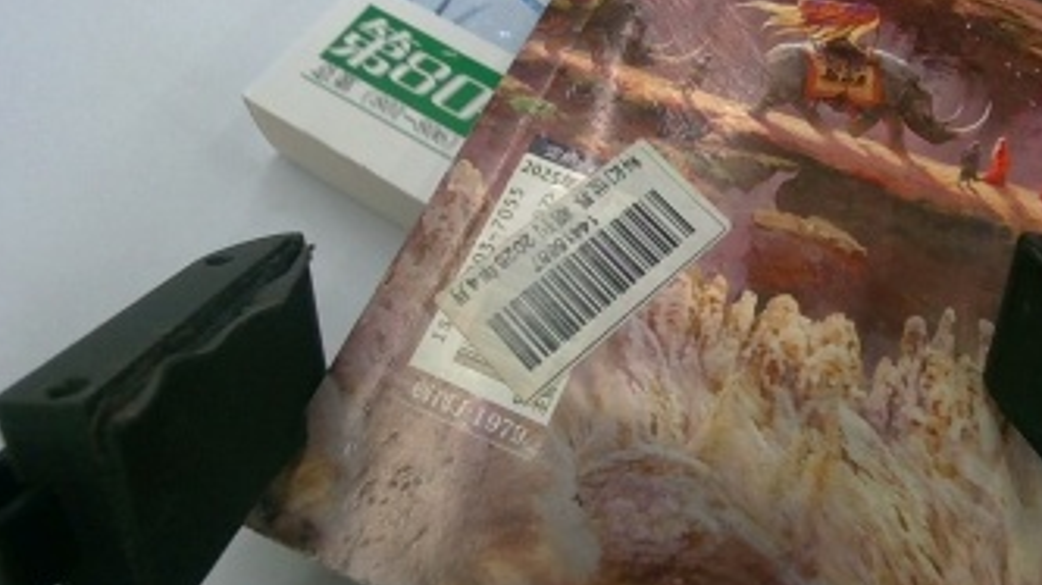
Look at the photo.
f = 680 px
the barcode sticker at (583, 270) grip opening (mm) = 18
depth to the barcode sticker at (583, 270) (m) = 0.09
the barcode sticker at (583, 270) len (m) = 0.04
